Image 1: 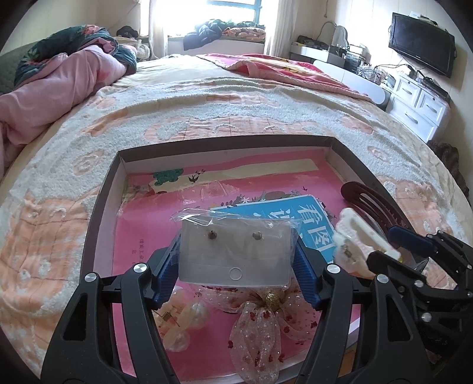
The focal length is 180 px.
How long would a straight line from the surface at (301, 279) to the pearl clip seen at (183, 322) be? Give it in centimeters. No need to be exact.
7
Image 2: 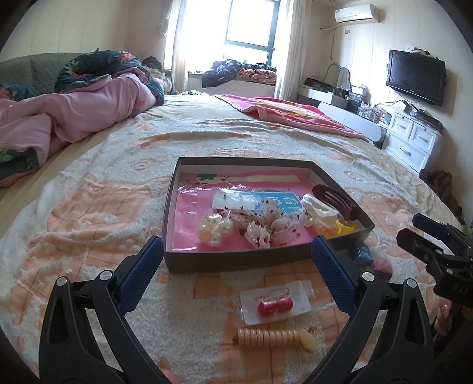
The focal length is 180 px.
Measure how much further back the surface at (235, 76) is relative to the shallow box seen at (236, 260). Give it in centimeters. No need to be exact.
224
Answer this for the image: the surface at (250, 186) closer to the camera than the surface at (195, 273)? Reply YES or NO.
NO
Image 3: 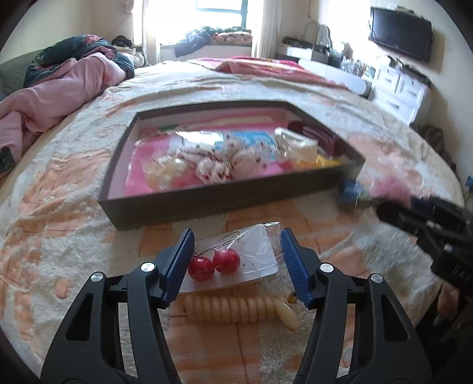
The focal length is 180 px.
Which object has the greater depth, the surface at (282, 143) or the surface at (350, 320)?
surface at (282, 143)
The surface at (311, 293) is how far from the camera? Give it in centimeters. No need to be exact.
6
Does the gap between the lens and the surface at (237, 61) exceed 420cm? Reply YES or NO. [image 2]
NO
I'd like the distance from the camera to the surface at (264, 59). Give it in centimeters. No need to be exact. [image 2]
278
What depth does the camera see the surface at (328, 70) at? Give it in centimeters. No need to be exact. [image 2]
232
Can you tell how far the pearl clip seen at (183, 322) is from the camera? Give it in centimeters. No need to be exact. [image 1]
8
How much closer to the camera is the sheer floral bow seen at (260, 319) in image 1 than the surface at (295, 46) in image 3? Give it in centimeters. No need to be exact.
199
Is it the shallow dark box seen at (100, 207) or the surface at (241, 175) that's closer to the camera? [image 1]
shallow dark box seen at (100, 207)
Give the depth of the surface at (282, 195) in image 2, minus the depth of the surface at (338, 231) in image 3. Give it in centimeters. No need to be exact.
18
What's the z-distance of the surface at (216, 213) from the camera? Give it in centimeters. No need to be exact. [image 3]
17
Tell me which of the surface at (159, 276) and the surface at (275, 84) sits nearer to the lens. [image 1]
surface at (159, 276)
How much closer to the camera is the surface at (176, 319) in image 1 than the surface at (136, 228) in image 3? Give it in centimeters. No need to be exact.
7
